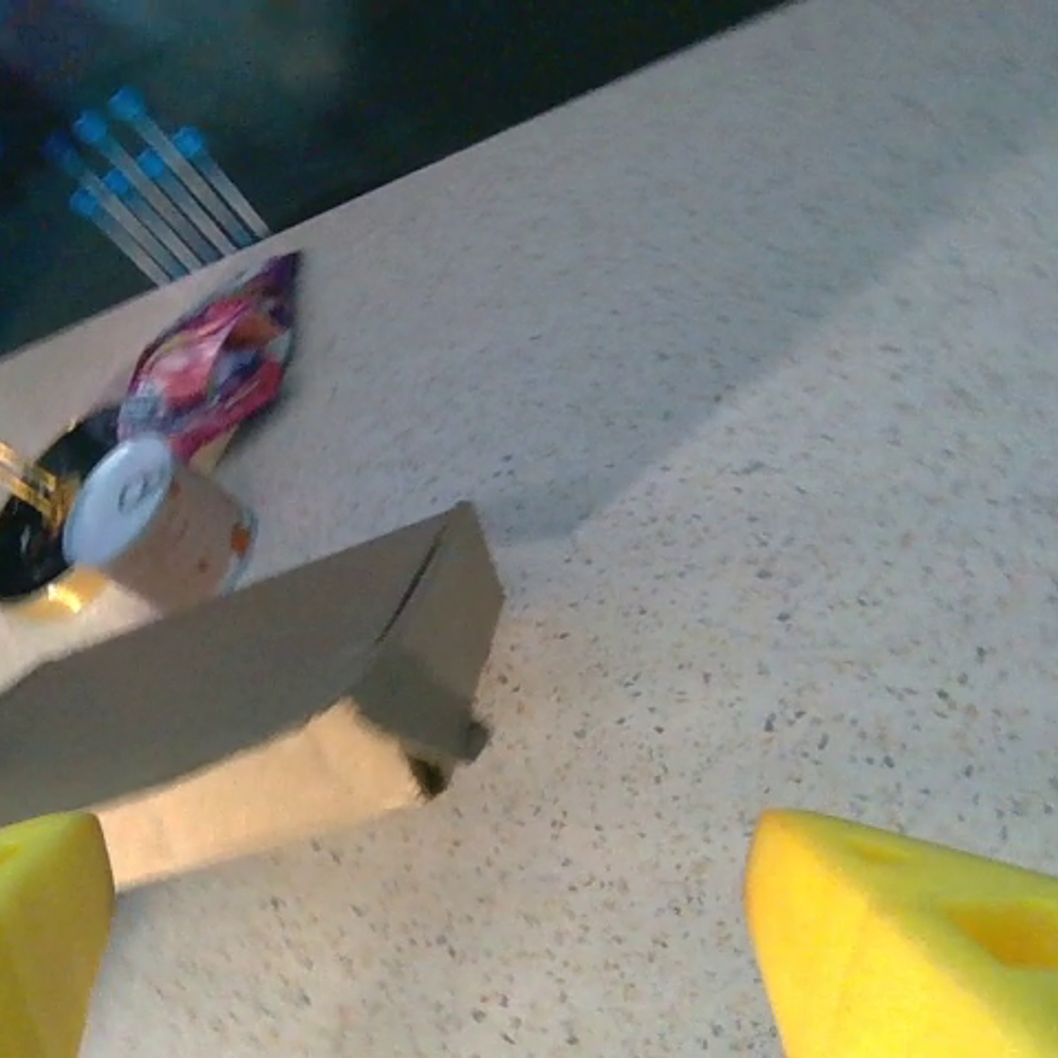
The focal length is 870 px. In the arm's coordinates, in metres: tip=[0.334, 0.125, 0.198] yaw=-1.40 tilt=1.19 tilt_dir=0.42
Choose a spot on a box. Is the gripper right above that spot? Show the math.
Box: at (285, 710)
Going straight down, the gripper lands at: (810, 1054)
Gap right in the image ~ -0.072 m
Gap up in the image ~ 0.061 m
Image right, in the arm's axes = (cos(yaw), sin(yaw)) = (cos(-1.40), sin(-1.40)) = (0.170, -0.985)
Image up, in the arm's axes = (-sin(yaw), cos(yaw)) = (0.985, 0.170)
Move = gap right * image right + gap up * image up = -0.072 * (0.170, -0.985) + 0.061 * (0.985, 0.170) = (0.048, 0.081) m
New position = tip + move = (0.334, 0.125) + (0.048, 0.081) = (0.382, 0.206) m
Length of the move = sqrt(0.048**2 + 0.081**2) = 0.094 m
Lined up (within 0.02 m)? 0.094 >= 0.02, so no
